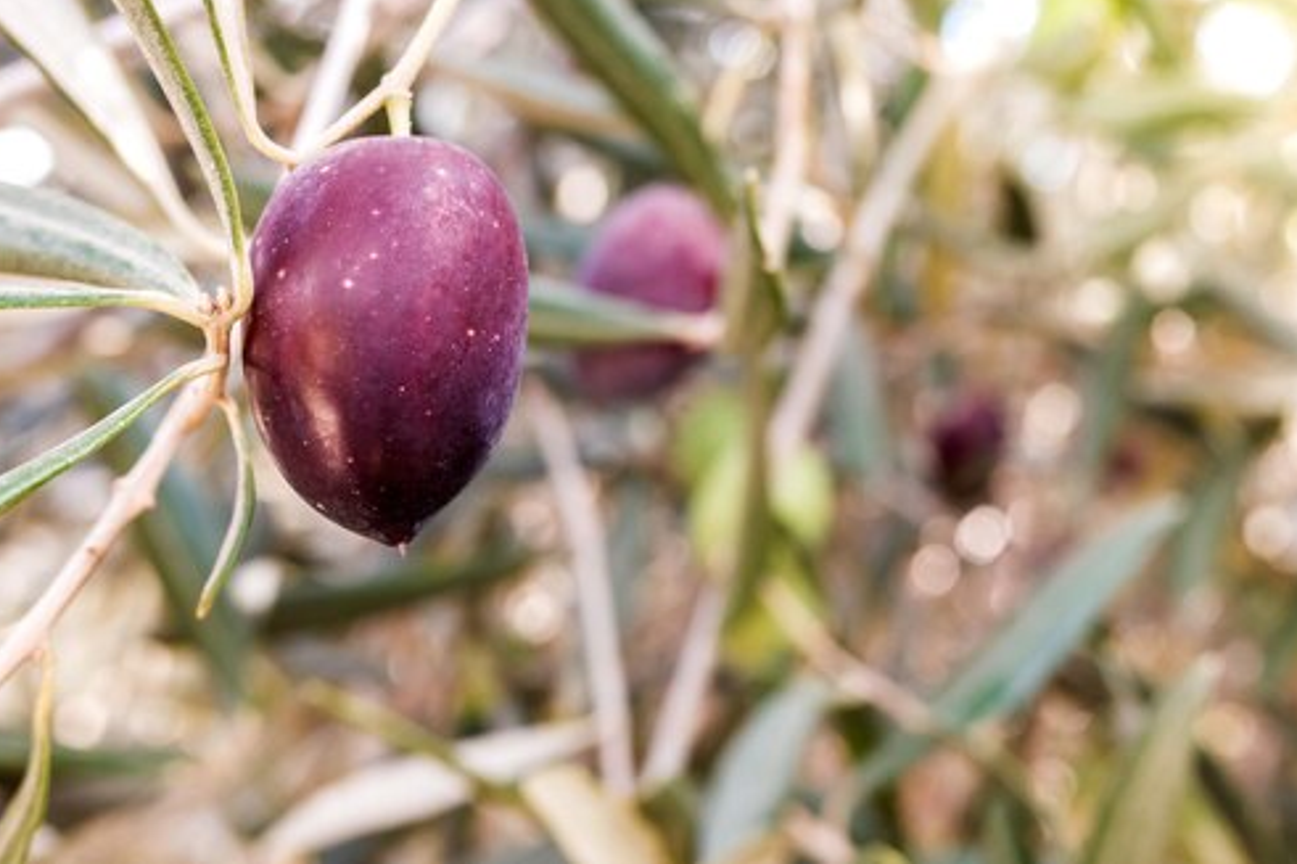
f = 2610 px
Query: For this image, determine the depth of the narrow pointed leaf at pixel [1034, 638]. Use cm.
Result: The depth is 30.9 centimeters.
